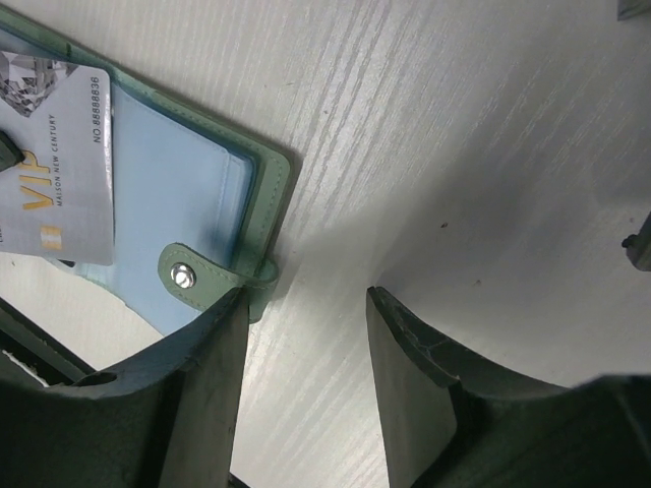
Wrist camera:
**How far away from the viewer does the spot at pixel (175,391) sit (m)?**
That's 0.068 m.

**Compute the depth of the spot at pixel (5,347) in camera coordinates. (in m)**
Close to 0.272 m.

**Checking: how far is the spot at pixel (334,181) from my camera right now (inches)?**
The depth is 5.7 in.

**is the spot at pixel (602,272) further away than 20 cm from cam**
nope

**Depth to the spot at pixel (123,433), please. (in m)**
Estimated at 0.050 m.

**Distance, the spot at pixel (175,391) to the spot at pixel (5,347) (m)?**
Somewhere around 0.277 m.

